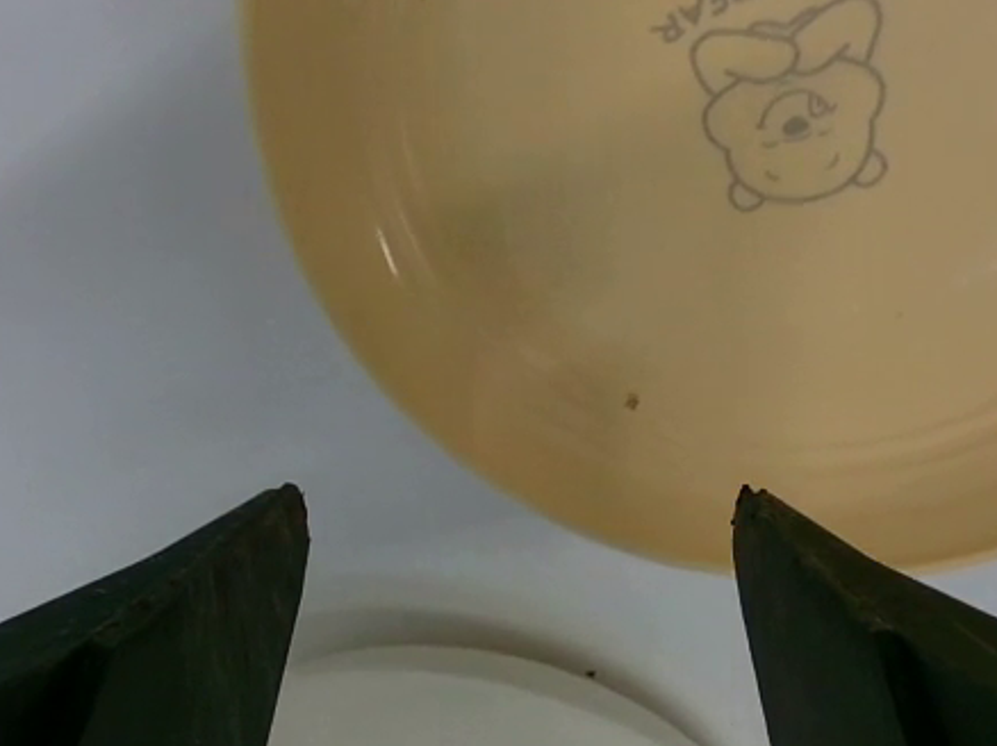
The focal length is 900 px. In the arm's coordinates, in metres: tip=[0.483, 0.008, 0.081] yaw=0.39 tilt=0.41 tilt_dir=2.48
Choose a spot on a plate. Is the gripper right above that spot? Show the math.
Plate: at (838, 183)
Where the gripper would land: (583, 350)
Gap right in the image ≈ 0.050 m
Gap up in the image ≈ 0.040 m
Image right, in the arm's axes = (cos(yaw), sin(yaw)) = (cos(0.39), sin(0.39)) = (0.925, 0.380)
Image up, in the arm's axes = (-sin(yaw), cos(yaw)) = (-0.380, 0.925)
Move = gap right × image right + gap up × image up = 0.050 × (0.925, 0.380) + 0.040 × (-0.380, 0.925) = (0.031, 0.056) m
Target = tip + move = (0.483, 0.008) + (0.031, 0.056) = (0.514, 0.064) m
Distance to move = √(0.031² + 0.056²) = 0.064 m
Lined up (within 0.02 m)? 0.064 ≥ 0.02, so no
